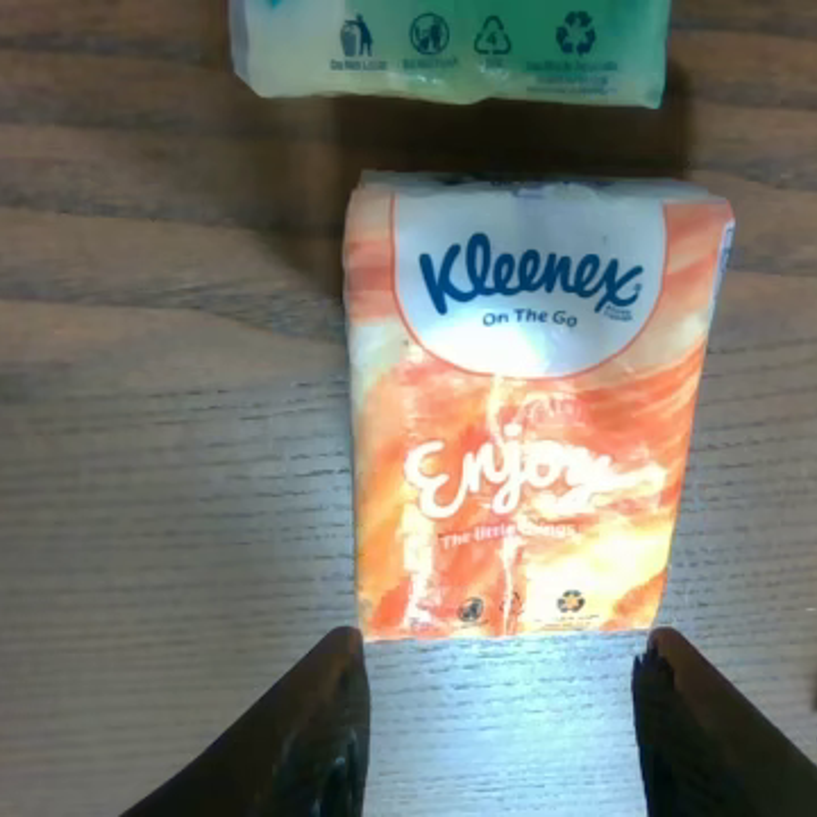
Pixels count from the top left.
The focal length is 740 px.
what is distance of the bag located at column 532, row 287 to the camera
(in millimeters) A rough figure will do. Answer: 99 millimetres.
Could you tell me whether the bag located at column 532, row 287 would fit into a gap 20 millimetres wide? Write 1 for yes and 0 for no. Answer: 0
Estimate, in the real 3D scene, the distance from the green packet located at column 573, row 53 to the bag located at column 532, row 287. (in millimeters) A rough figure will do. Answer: 29 millimetres.
